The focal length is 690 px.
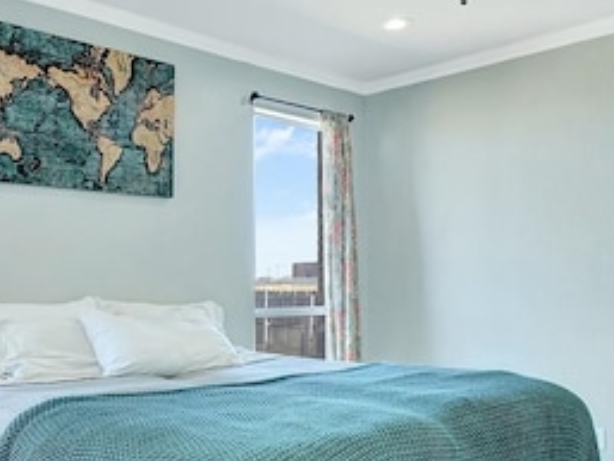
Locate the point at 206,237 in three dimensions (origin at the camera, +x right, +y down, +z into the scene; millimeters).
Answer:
(-611, 49, 4091)

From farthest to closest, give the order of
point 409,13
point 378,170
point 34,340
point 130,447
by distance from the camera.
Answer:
point 378,170
point 409,13
point 34,340
point 130,447

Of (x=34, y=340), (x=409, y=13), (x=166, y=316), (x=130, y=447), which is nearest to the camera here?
(x=130, y=447)

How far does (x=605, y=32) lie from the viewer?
4.31 metres

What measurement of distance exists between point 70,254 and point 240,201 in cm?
124

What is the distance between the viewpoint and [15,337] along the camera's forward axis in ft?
8.85

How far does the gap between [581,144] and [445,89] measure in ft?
3.20

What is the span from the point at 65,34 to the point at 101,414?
7.45ft

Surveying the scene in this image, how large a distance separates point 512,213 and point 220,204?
1775mm

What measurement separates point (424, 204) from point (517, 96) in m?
0.84

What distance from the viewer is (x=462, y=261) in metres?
4.76

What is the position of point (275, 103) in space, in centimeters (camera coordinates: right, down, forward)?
(-24, -79, 465)

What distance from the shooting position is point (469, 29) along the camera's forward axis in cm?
433

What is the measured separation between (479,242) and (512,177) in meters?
0.43

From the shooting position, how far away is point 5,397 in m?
2.16

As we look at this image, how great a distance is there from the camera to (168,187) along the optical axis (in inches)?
153

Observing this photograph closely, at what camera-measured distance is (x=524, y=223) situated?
4520mm

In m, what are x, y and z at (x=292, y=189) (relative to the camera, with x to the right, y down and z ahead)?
(-0.13, -0.26, 4.90)

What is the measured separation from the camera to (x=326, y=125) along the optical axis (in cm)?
500

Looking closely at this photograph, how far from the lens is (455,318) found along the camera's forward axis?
4746 millimetres

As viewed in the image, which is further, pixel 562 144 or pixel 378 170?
pixel 378 170

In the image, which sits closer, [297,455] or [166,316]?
[297,455]

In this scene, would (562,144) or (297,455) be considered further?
(562,144)
